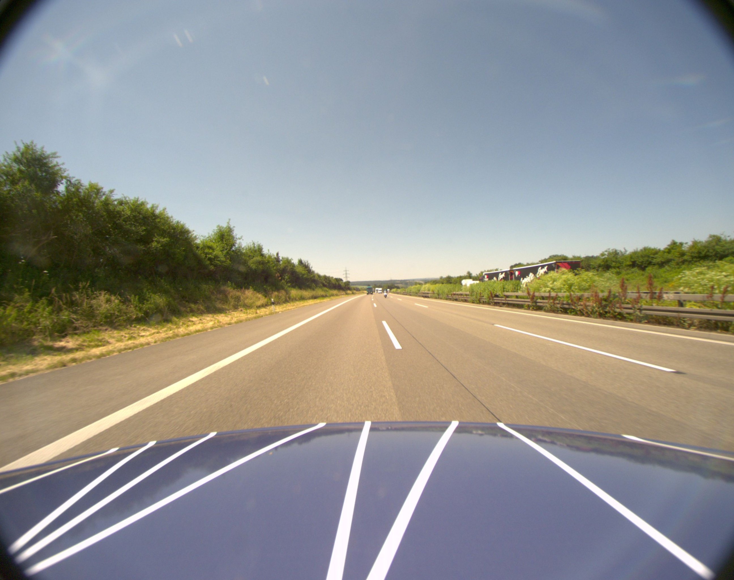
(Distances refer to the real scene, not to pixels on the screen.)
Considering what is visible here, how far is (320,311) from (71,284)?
13.6 metres

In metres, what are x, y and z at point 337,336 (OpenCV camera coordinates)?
(-1.13, 1.60, 9.56)

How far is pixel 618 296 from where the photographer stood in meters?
10.2

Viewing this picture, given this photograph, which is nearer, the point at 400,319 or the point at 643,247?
the point at 400,319

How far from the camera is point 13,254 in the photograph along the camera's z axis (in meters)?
10.0

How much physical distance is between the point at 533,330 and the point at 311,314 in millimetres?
13811

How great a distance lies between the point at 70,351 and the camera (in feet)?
26.1

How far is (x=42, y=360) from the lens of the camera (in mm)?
7074

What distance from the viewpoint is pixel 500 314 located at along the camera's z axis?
15.8m

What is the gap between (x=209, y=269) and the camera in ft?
71.7

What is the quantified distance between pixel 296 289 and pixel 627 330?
40912mm

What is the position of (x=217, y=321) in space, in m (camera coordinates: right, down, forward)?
(-8.94, 1.72, 15.30)

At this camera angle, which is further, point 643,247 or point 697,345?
point 643,247

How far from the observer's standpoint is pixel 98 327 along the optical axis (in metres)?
9.81

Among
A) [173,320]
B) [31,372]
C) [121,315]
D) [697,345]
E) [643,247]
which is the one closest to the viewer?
[31,372]

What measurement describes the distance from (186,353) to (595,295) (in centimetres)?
1562

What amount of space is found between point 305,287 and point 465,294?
101ft

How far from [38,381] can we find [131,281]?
11246mm

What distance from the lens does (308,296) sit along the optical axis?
43.3 metres

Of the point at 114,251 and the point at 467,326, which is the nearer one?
the point at 467,326

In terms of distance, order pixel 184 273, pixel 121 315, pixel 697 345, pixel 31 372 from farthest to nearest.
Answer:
pixel 184 273, pixel 121 315, pixel 697 345, pixel 31 372

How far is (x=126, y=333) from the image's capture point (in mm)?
10369

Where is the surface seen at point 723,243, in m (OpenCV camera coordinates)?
(36.85, -5.06, 26.71)
